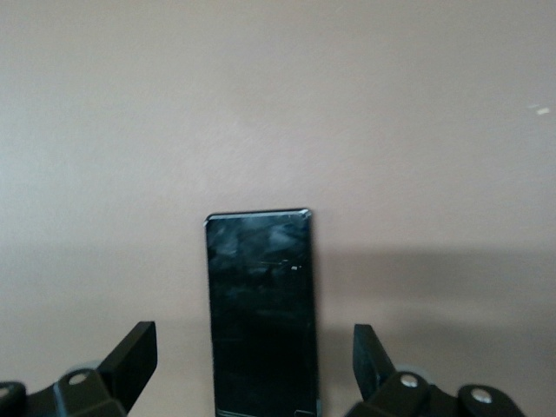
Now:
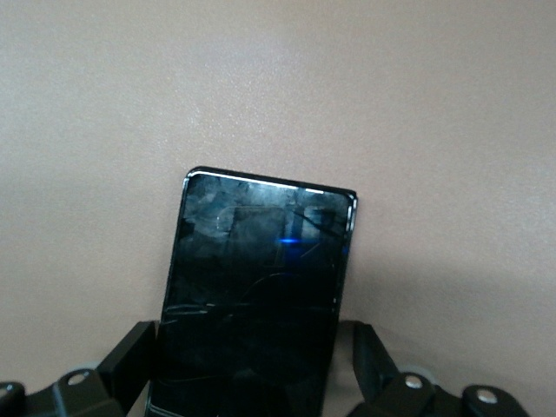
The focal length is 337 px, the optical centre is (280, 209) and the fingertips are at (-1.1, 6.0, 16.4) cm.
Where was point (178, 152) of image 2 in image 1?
[195, 207]
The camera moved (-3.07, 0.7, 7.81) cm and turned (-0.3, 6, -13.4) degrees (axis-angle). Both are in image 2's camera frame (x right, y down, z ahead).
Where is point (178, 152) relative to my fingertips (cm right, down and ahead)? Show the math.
Same point in image 1: (195, 207)
Lens distortion: small
Without the rotation = (195, 207) rotated by (0.3, -6, 13.4) degrees = (160, 181)
Parallax in y = 181 - 152 = 29 px
Pixels from centre = 181 - 209 = -28 px
Depth = (focal length * move down - pixels from centre * move ahead) / parallax = (337 * 0.7 - (-28) * 7.81) / 29 = (235.9 - (-218.68)) / 29 = 454.58 / 29 = 15.7 cm
Right of the camera = (x - centre x) * depth / focal length = (178 - 280) * 15.7 / 337 = -4.8 cm
Down from the camera = (y - centre y) * depth / focal length = (152 - 209) * 15.7 / 337 = -2.7 cm
Offset = (right, down, depth) - fingertips = (-4.8, -2.7, 15.7) - (-1.1, 6.0, 16.4) = (-3.7, -8.7, -0.7) cm
Between the fingers? no
